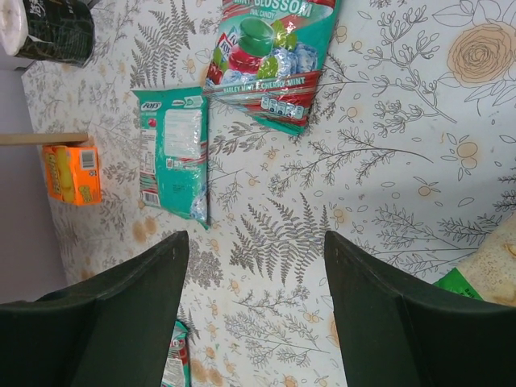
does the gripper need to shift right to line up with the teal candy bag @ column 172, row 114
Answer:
No
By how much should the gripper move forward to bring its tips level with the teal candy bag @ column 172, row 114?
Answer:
Roughly 24.9 cm.
